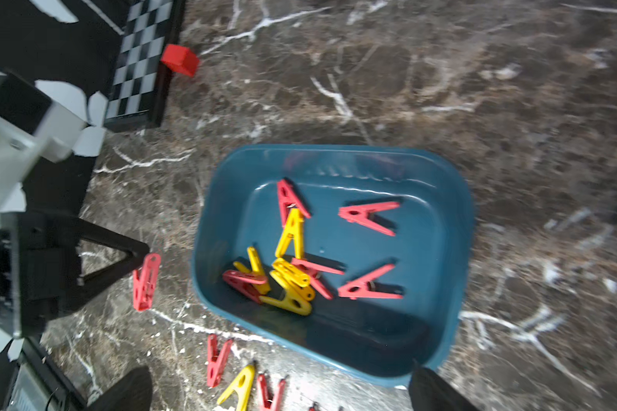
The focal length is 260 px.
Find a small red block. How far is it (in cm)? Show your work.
Position in the image: (180, 59)
Opposite edges: (162, 54), (198, 65)
Apparent span = sqrt((198 - 162)^2 + (65 - 54)^2) = 38 px
Physical span ≈ 6.1 cm
Distance from the camera = focal length * physical span / apparent span = 260 * 6.1 / 38 = 41.7 cm
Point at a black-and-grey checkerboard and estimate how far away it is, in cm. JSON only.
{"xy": [140, 64], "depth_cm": 47.4}
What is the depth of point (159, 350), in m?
0.38
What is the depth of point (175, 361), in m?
0.36
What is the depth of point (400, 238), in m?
0.25
